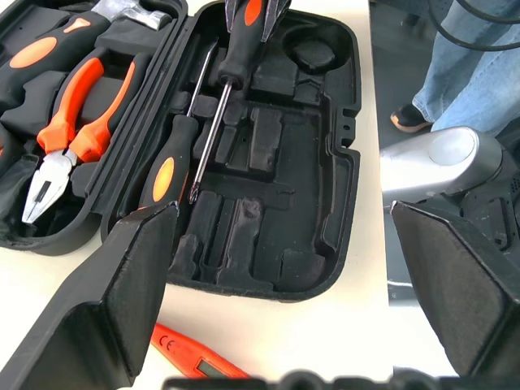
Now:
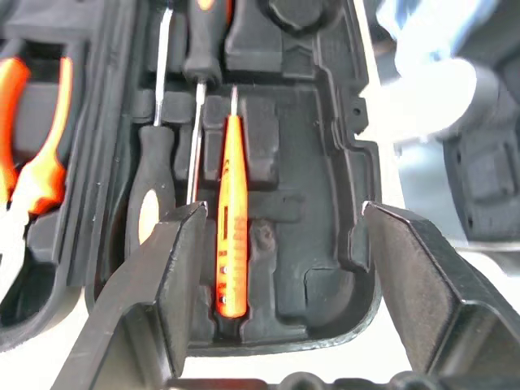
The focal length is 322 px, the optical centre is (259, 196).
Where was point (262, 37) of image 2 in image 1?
[282, 69]
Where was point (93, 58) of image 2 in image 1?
[152, 65]
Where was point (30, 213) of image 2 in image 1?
[78, 158]
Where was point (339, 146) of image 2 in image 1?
[328, 153]
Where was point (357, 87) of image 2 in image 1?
[350, 110]
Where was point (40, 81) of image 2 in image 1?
[110, 77]
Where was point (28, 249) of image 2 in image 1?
[70, 182]
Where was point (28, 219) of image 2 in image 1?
[76, 162]
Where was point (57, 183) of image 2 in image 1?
[103, 141]
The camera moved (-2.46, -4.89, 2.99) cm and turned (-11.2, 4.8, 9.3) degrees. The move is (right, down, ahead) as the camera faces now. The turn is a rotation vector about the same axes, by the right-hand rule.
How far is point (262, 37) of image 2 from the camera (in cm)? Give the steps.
Match in image 1: (282, 69)
Lens distortion: small
Without the rotation = (282, 69) rotated by (11.2, -4.8, -9.3) degrees = (228, -11)
Parallax in y = -11 − 37 = -48 px
Pixels from centre = -11 − 196 = -207 px
Depth = (focal length × move down − pixels from centre × move ahead) / parallax = (322 × (-4.89) − (-207) × 2.99) / (-48) = (-1574.58 − (-618.93)) / (-48) = -955.65 / (-48) = 19.9 cm
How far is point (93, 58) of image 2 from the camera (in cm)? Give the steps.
Match in image 1: (152, 65)
Lens distortion: small
Without the rotation = (152, 65) rotated by (11.2, -4.8, -9.3) degrees = (79, 3)
Parallax in y = 3 − 58 = -55 px
Pixels from centre = 3 − 196 = -193 px
Depth = (focal length × move down − pixels from centre × move ahead) / parallax = (322 × (-4.89) − (-193) × 2.99) / (-55) = (-1574.58 − (-577.07)) / (-55) = -997.51 / (-55) = 18.1 cm
